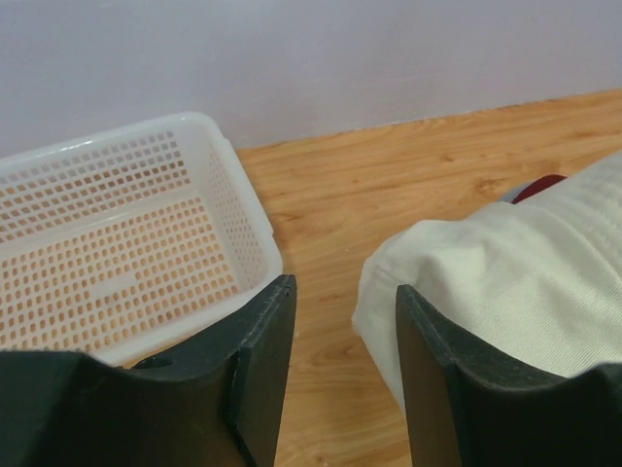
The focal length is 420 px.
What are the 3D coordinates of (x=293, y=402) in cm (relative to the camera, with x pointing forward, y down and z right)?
(43.8, 17.6, -1.8)

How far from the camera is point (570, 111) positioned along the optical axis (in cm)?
68.1

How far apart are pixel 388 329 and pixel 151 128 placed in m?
0.412

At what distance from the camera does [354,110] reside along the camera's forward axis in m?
0.617

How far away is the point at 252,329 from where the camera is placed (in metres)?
0.096

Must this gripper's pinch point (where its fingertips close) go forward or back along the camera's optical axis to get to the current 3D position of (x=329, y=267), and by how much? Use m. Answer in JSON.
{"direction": "forward", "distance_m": 0.374}

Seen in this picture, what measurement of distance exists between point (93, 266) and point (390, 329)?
0.434 metres

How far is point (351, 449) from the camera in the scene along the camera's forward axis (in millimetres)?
412

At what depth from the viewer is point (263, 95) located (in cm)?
55.9

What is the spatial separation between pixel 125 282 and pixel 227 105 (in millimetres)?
253

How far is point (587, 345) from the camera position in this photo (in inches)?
5.83

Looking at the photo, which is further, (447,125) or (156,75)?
(447,125)

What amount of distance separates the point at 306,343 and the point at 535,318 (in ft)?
1.116

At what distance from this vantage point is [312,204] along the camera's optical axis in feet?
1.882

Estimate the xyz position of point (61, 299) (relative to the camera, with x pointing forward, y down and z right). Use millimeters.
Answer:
(494, 74, -280)

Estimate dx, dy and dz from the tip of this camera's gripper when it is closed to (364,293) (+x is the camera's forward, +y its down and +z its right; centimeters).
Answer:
(5.9, 1.0, 1.5)

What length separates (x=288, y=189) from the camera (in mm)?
588

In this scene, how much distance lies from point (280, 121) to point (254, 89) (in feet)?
0.222

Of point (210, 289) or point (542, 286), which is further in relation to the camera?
point (210, 289)

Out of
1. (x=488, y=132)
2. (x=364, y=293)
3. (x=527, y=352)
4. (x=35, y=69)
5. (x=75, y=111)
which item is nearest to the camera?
(x=527, y=352)

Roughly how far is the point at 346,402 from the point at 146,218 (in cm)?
33.9

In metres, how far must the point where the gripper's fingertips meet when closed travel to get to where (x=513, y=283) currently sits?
0.070

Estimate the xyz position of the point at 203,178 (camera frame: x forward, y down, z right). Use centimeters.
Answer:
(55.5, -7.1, -13.7)

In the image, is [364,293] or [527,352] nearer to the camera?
[527,352]

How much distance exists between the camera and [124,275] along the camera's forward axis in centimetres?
51.0

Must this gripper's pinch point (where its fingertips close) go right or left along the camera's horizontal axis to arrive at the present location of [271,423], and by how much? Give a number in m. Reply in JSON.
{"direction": "left", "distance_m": 0.022}

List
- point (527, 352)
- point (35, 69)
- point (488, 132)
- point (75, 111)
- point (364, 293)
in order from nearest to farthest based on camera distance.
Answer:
point (527, 352) → point (364, 293) → point (35, 69) → point (75, 111) → point (488, 132)
